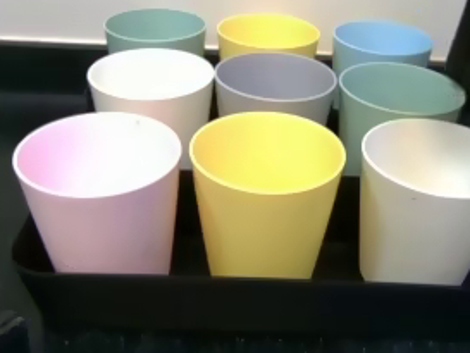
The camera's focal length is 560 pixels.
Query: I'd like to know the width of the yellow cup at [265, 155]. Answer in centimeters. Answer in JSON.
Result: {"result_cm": 6.6}
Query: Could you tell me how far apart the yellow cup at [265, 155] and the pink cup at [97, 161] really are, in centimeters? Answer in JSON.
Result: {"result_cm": 9.2}
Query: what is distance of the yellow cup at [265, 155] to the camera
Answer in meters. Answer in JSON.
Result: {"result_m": 0.319}
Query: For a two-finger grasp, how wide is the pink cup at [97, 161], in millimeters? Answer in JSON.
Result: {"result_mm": 67}
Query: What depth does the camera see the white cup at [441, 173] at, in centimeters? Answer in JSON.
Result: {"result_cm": 31.3}
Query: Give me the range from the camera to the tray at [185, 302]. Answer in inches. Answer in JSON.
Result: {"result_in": 10.9}
